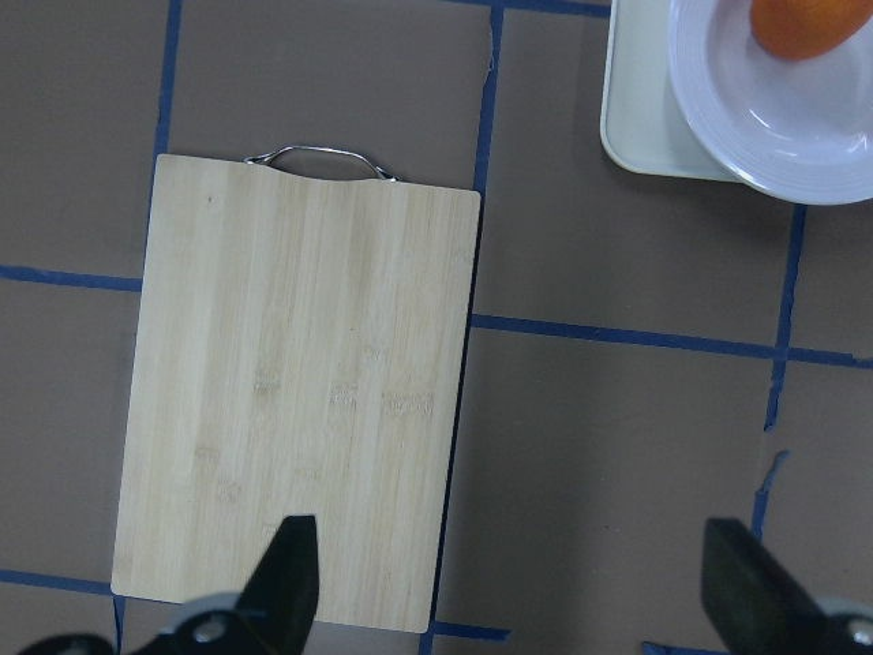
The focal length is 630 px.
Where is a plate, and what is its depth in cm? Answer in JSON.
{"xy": [783, 123], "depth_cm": 47.0}
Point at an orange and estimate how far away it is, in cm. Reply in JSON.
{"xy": [793, 27], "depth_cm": 41.7}
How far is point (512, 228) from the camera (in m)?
0.47
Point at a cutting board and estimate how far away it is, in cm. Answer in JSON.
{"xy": [304, 306], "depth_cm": 46.9}
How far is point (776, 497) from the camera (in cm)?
47.5
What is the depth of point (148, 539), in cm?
47.7
